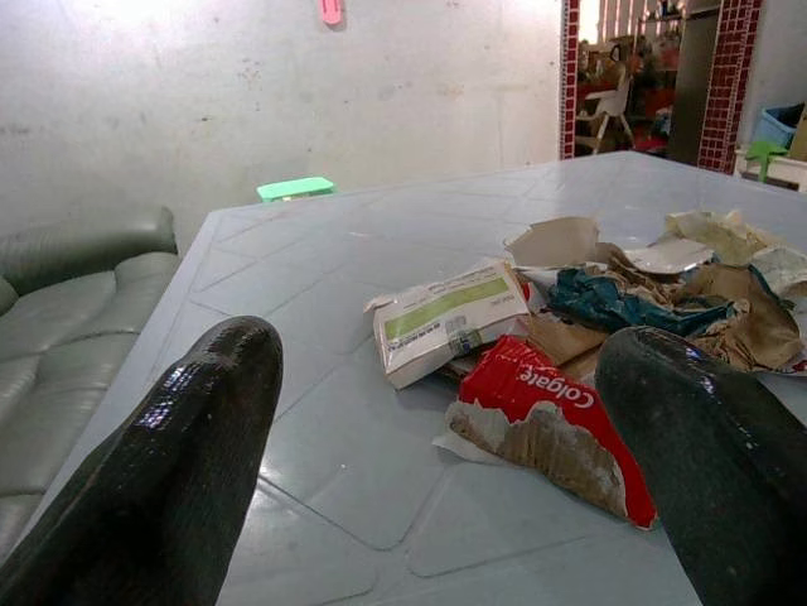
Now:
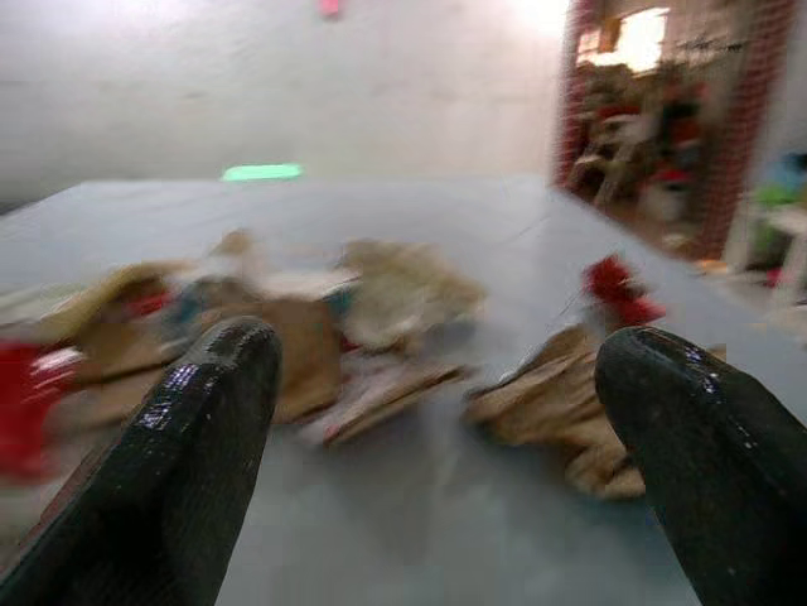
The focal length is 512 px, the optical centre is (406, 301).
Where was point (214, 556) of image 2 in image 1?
on the gripper
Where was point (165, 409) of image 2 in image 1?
on the gripper
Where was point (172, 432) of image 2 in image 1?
on the gripper
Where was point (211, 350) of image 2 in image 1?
on the gripper
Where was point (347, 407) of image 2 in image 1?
out of view
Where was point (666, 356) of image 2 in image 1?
on the gripper
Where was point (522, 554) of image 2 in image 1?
out of view
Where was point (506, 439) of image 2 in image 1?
out of view
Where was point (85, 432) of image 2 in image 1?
hidden
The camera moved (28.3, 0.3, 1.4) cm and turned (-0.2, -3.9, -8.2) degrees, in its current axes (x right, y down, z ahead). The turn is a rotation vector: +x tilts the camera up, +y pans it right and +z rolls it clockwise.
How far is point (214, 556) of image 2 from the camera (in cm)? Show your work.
In image 1: it moves with the camera, so can't triangulate
Depth ~ 6.9 cm
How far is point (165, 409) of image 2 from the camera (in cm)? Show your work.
In image 1: it moves with the camera, so can't triangulate
Depth ~ 6.7 cm
